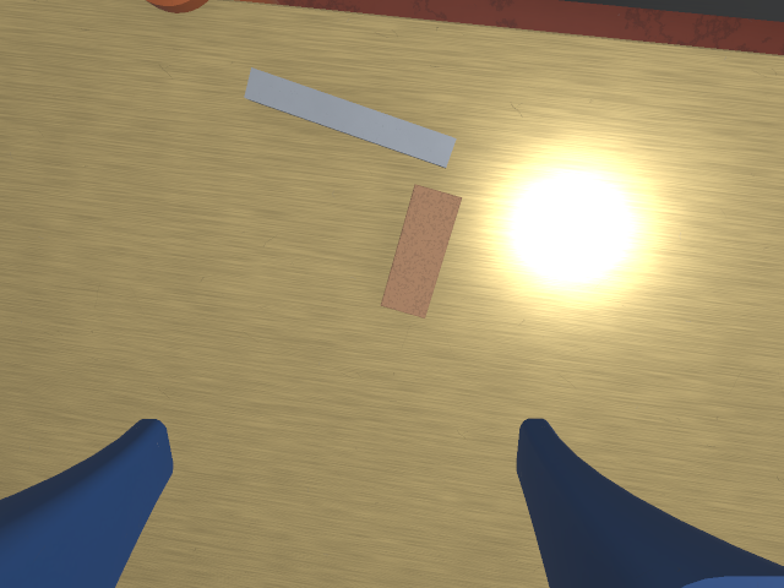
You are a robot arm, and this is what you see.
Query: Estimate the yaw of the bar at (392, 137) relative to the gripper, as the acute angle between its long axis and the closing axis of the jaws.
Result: about 19 deg
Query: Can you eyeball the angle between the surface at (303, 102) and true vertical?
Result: about 90 deg
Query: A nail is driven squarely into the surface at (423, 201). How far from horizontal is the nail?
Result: about 90 deg
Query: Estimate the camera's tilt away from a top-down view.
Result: about 13 deg
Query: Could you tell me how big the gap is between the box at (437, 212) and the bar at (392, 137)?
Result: about 2 centimetres
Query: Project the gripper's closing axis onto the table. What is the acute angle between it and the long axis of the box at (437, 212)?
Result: about 74 deg
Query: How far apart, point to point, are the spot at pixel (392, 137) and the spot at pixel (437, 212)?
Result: about 8 centimetres
